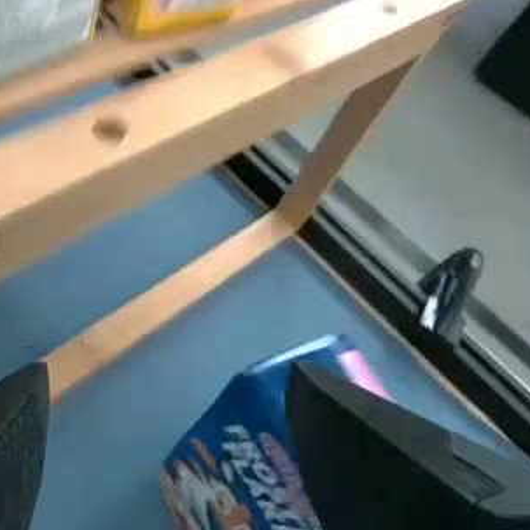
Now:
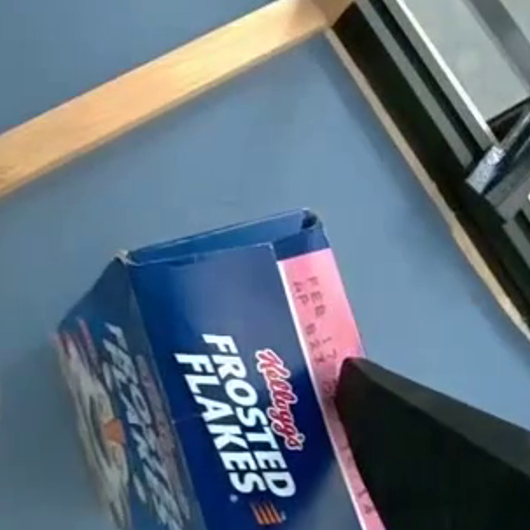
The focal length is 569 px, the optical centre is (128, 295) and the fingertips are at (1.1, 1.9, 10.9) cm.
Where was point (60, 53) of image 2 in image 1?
[116, 268]
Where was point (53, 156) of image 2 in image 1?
[136, 335]
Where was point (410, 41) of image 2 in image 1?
[353, 238]
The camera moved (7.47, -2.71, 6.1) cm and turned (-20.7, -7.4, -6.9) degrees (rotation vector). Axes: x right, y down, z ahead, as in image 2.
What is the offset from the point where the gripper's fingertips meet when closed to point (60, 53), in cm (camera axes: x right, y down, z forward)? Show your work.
Same point in image 1: (116, 268)
Lens distortion: small
Corrected for the turn = (116, 268) rotated by (20.7, 7.4, 6.9) degrees = (210, 51)
Parallax in x = 210 - 60 = 150 px
Pixels from centre = 210 - 128 = 82 px
Depth = (focal length * move right - pixels from centre * move ahead) / parallax = (569 * 7.47 - 82 * 6.1) / 150 = (4250.43 - 500.2) / 150 = 3750.23 / 150 = 25.0 cm
Right of the camera = (x - centre x) * depth / focal length = (60 - 128) * 25.0 / 569 = -3.0 cm
Down from the camera = (y - centre y) * depth / focal length = (53 - 295) * 25.0 / 569 = -10.6 cm
From the fingertips = (right, down, depth) - fingertips = (-3.0, -10.6, 25.0) - (1.1, 1.9, 10.9) = (-4.1, -12.5, 14.1) cm
Between the fingers? no
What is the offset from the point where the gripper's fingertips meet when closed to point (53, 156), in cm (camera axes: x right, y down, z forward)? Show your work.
Same point in image 1: (136, 335)
Lens distortion: small
Corrected for the turn = (136, 335) rotated by (20.7, 7.4, 6.9) degrees = (220, 129)
Parallax in x = 220 - 53 = 167 px
Pixels from centre = 220 - 128 = 92 px
Depth = (focal length * move right - pixels from centre * move ahead) / parallax = (569 * 7.47 - 92 * 6.1) / 167 = (4250.43 - 561.2) / 167 = 3689.23 / 167 = 22.1 cm
Right of the camera = (x - centre x) * depth / focal length = (53 - 128) * 22.1 / 569 = -2.9 cm
Down from the camera = (y - centre y) * depth / focal length = (156 - 295) * 22.1 / 569 = -5.4 cm
From the fingertips = (right, down, depth) - fingertips = (-2.9, -5.4, 22.1) - (1.1, 1.9, 10.9) = (-4.0, -7.3, 11.2) cm
Between the fingers? no
